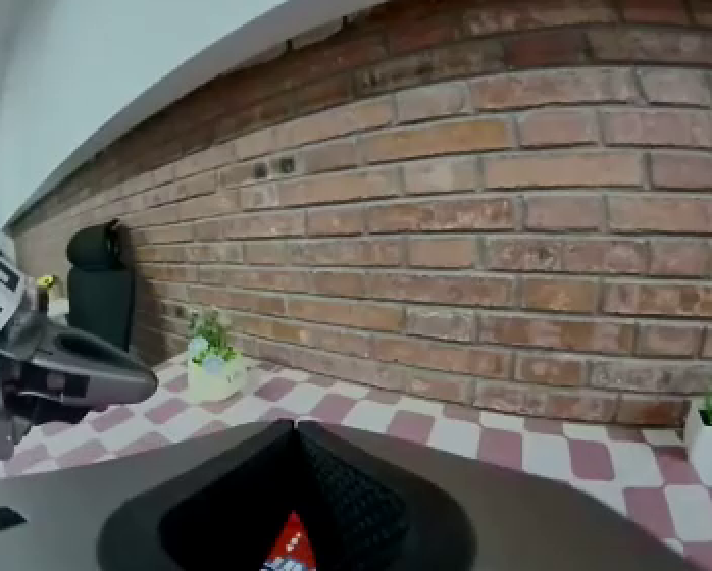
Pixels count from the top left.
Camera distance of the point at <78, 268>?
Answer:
About 88.4 cm.
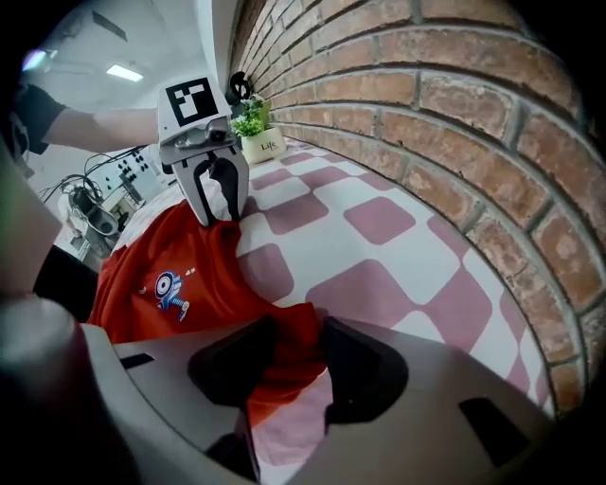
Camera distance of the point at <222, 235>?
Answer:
About 17.0 cm.
